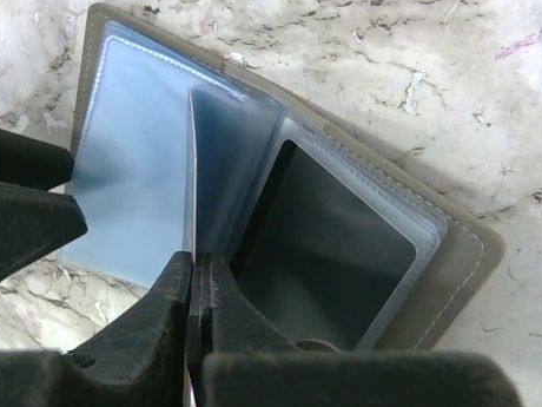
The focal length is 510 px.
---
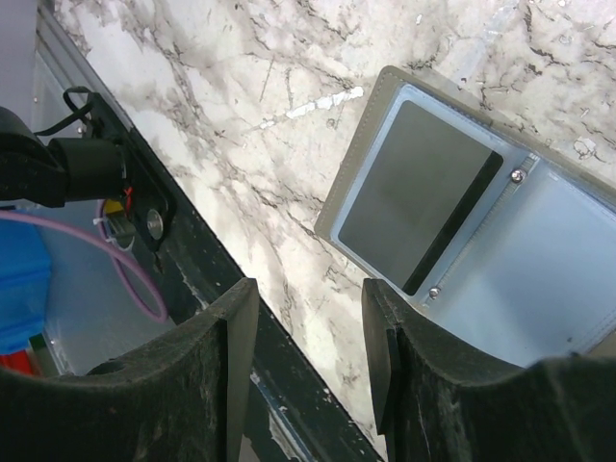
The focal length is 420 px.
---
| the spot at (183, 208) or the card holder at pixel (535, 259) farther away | The spot at (183, 208) |
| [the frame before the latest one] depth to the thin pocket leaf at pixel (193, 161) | 17.6 cm |
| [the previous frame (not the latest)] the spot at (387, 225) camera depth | 15.5 cm |
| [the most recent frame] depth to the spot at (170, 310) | 43.3 cm |
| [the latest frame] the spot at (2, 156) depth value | 34.1 cm |
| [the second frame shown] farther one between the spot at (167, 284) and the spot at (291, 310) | The spot at (167, 284) |
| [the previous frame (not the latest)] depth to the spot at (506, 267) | 14.8 cm |
